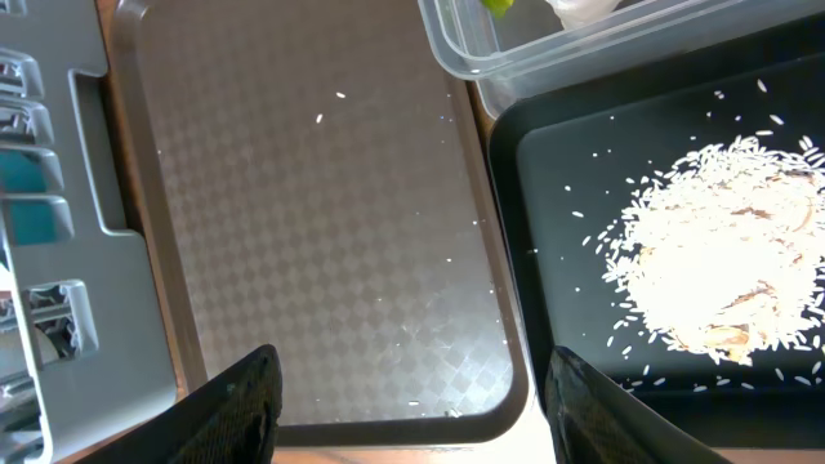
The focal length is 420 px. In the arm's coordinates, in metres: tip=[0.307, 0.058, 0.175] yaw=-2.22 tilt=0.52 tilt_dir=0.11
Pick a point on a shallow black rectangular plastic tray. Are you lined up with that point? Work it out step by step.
Shallow black rectangular plastic tray: at (588, 135)
Where the gripper would land: (512, 275)
Error right in the picture ~ 0.040 m
Error up in the picture ~ 0.082 m
Picture right, in the arm's axes = (cos(yaw), sin(yaw)) = (cos(-2.22), sin(-2.22)) = (-0.605, -0.797)
Picture up, in the arm's axes = (-sin(yaw), cos(yaw)) = (0.797, -0.605)
Move = error right * picture right + error up * picture up = 0.040 * (-0.605, -0.797) + 0.082 * (0.797, -0.605) = (0.041, -0.081) m
Target = tip + move = (0.307, 0.058) + (0.041, -0.081) = (0.348, -0.023) m
Length of the move = sqrt(0.041**2 + (-0.081)**2) = 0.091 m
Lined up (within 0.02 m)? 0.091 >= 0.02, so no
